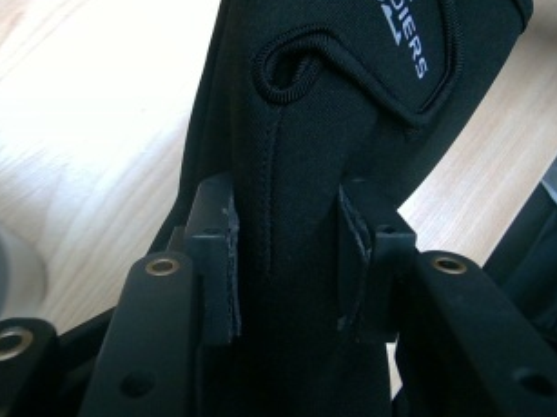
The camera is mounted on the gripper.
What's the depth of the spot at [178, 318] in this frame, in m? 0.060 m.
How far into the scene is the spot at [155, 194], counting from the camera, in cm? Its depth is about 24.7 cm.
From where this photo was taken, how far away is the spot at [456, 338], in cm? The camera is 5.9 cm from the spot at [456, 338].
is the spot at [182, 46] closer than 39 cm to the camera Yes
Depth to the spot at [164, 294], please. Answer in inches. About 2.5 in from the camera.
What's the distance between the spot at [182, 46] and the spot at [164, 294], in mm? approx 249 mm
